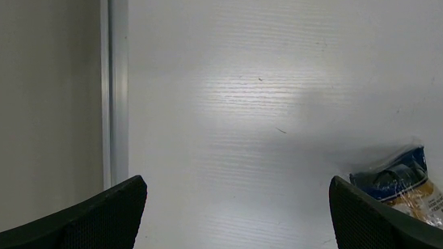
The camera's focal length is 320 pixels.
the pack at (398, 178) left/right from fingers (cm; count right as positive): +14.2
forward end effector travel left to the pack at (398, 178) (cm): 7.9
